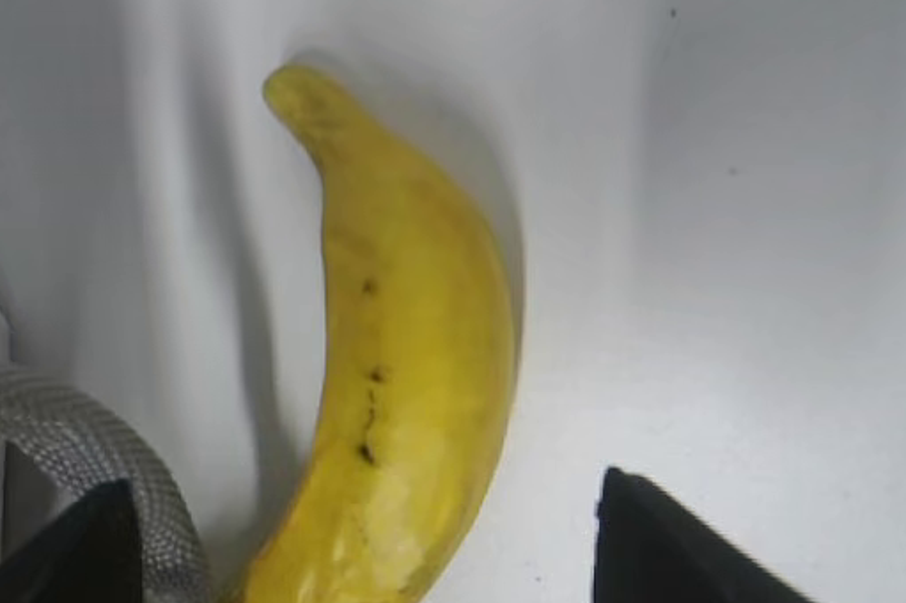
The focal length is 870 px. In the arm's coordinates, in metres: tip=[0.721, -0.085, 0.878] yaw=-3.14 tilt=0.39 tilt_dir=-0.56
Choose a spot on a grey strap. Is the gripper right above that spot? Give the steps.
Grey strap: pixel (82, 449)
Going straight down, the gripper lands at: (438, 441)
Error right in the picture ≈ -0.053 m
Error up in the picture ≈ 0.004 m
Picture right, in the arm's axes = (cos(yaw), sin(yaw)) = (cos(-3.14), sin(-3.14)) = (-1.000, -0.002)
Picture up, in the arm's axes = (-sin(yaw), cos(yaw)) = (0.002, -1.000)
Move = error right × picture right + error up × picture up = -0.053 × (-1.000, -0.002) + 0.004 × (0.002, -1.000) = (0.053, -0.004) m
Target = tip + move = (0.721, -0.085) + (0.053, -0.004) = (0.774, -0.089) m
Distance to move = √(0.053² + (-0.004)²) = 0.053 m
Lined up (within 0.02 m)? 0.053 ≥ 0.02, so no
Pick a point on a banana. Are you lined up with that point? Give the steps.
Banana: pixel (417, 389)
Going straight down, the gripper lands at: (438, 441)
Error right in the picture ≈ -0.004 m
Error up in the picture ≈ 0.010 m
Picture right, in the arm's axes = (cos(yaw), sin(yaw)) = (cos(-3.14), sin(-3.14)) = (-1.000, -0.002)
Picture up, in the arm's axes = (-sin(yaw), cos(yaw)) = (0.002, -1.000)
Move = error right × picture right + error up × picture up = -0.004 × (-1.000, -0.002) + 0.010 × (0.002, -1.000) = (0.004, -0.010) m
Target = tip + move = (0.721, -0.085) + (0.004, -0.010) = (0.725, -0.095) m
Distance to move = √(0.004² + (-0.010)²) = 0.011 m
Lined up (within 0.02 m)? 0.011 < 0.02, so yes
